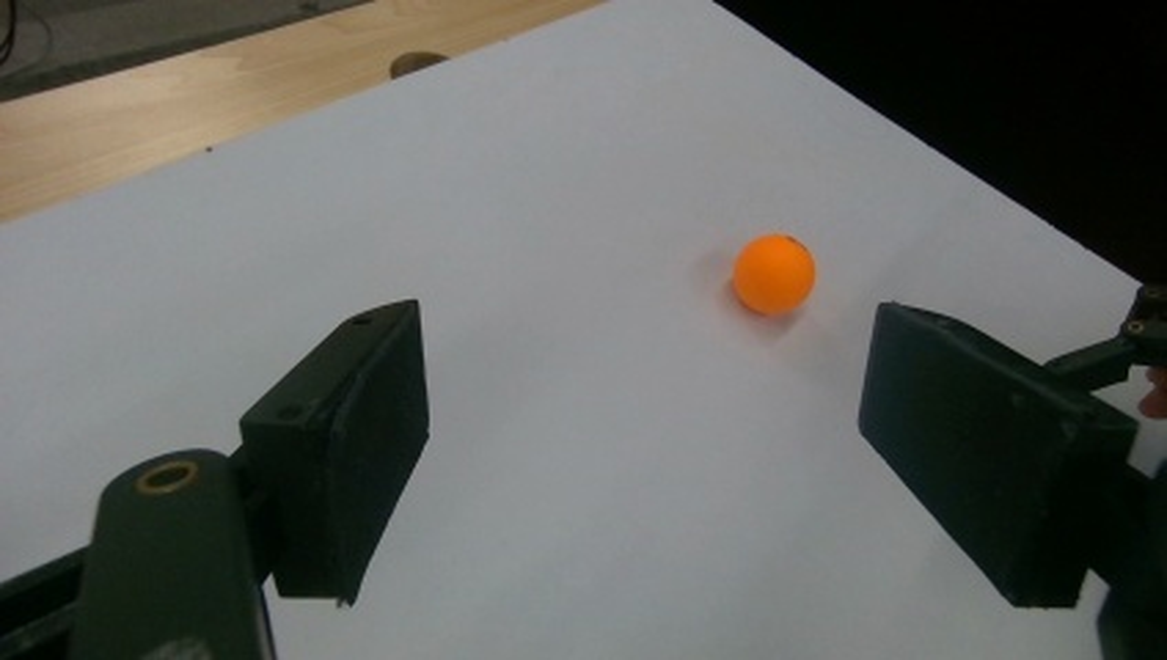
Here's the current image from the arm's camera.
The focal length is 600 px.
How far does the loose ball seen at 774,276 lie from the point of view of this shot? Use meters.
0.291 m
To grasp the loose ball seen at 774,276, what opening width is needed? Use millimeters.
40 mm
